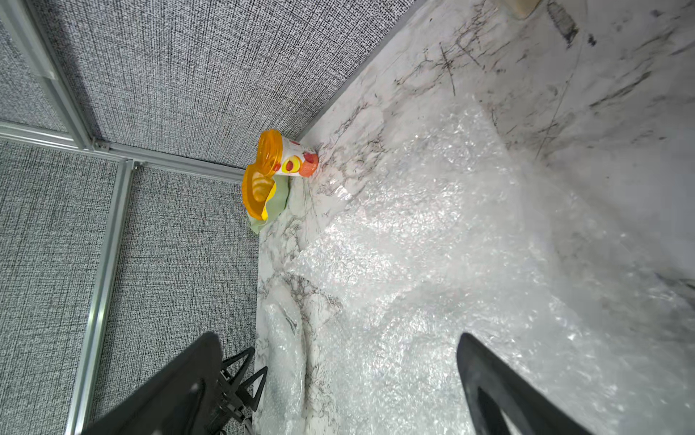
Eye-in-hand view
How far is the fingertip position from the bubble wrap at 464,243?
20.1 cm

